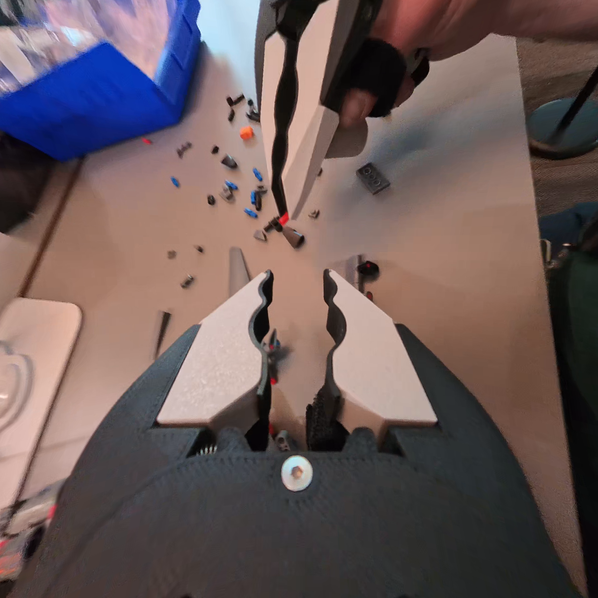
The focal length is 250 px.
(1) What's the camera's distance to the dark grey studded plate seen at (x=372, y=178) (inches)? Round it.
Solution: That's 9 in.
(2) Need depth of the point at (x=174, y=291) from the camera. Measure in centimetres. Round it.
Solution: Roughly 27 cm from the viewpoint.
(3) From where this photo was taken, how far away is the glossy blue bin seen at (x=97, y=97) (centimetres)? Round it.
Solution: I'd say 32 cm.
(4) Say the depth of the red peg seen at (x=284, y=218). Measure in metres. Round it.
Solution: About 0.17 m.
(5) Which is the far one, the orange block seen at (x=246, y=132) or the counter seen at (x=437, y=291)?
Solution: The orange block lies farther out.
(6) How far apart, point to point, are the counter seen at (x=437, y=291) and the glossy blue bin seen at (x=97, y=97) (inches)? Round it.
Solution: 18 in
